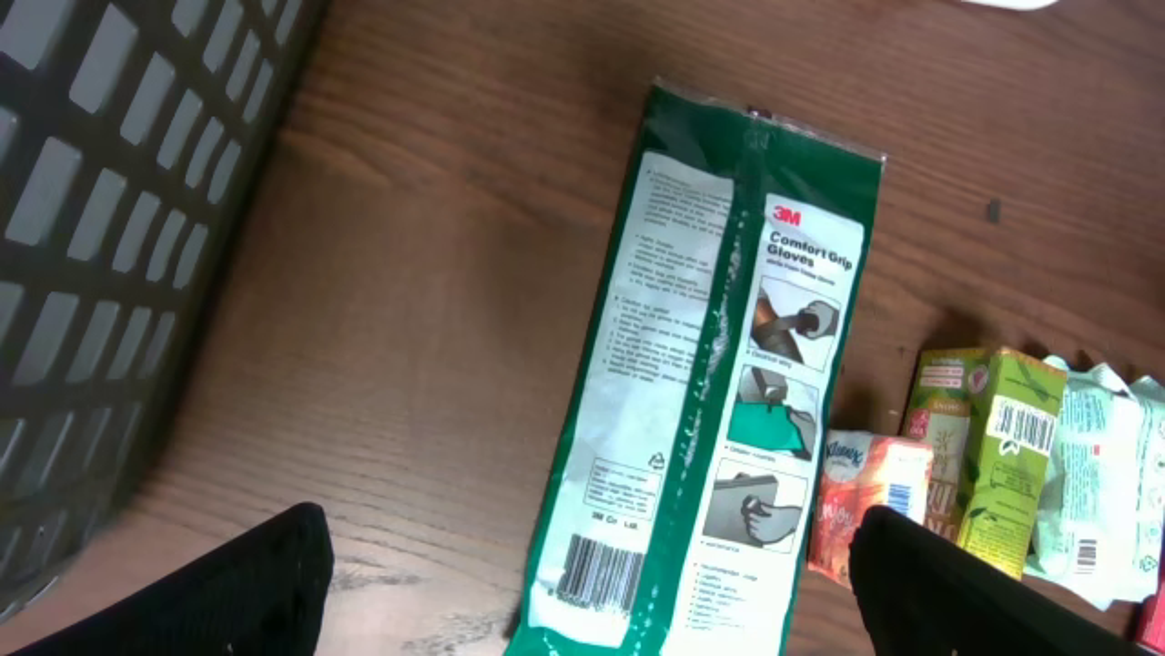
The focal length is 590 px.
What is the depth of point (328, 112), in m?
0.295
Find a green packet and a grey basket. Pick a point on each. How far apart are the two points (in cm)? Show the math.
Green packet: at (668, 538), depth ≈ 28.4 cm
Grey basket: at (148, 81), depth ≈ 16.7 cm
Difference in the image plane ≈ 23.8 cm
Depth difference = 28.4 - 16.7 = 11.7 cm
Distance = sqrt(difference in the image plane^2 + depth difference^2) = sqrt(23.8^2 + 11.7^2) = 26.5 cm
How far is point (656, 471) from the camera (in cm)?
28.5
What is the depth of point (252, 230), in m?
0.284
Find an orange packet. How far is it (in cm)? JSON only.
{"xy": [876, 467], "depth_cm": 27.2}
